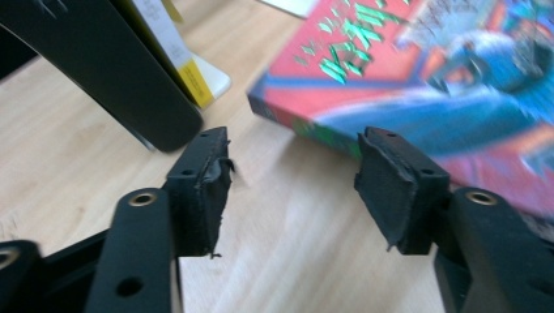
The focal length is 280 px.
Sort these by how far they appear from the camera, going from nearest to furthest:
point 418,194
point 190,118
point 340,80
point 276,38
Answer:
point 418,194 < point 340,80 < point 190,118 < point 276,38

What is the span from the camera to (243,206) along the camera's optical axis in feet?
0.549

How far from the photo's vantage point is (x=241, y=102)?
0.700 ft

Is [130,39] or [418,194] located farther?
[130,39]

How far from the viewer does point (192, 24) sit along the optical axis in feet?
0.943

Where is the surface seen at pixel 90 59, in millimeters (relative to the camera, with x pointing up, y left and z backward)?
(46, 88, -133)

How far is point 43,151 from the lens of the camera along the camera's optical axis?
23.7cm

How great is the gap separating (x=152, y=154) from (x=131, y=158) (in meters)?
0.017

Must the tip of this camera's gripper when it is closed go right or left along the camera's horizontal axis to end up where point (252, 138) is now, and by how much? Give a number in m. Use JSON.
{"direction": "left", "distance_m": 0.026}

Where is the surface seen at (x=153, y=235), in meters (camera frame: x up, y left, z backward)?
(-0.017, 0.027, -0.061)

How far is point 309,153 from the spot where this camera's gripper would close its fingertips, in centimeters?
6.5

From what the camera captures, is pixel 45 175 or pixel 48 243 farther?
pixel 45 175

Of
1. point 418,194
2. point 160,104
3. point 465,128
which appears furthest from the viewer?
point 160,104

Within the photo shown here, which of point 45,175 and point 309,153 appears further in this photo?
point 45,175

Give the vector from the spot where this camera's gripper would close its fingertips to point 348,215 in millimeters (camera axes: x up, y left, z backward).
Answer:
(-29, -28, -39)

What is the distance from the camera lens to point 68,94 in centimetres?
27.4

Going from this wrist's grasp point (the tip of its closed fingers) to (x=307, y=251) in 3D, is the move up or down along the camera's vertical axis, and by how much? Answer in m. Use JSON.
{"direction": "down", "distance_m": 0.047}

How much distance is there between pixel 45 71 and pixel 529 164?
1.360 ft

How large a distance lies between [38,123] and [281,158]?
9.49 inches

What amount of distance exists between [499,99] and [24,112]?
14.73 inches

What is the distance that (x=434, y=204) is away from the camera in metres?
0.072

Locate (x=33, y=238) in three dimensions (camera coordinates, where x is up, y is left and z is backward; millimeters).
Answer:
(-55, 166, -191)

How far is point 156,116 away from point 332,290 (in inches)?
5.48

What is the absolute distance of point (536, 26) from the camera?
0.126 meters

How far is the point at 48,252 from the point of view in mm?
182

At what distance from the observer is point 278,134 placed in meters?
0.189

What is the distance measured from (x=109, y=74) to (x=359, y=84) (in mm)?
124
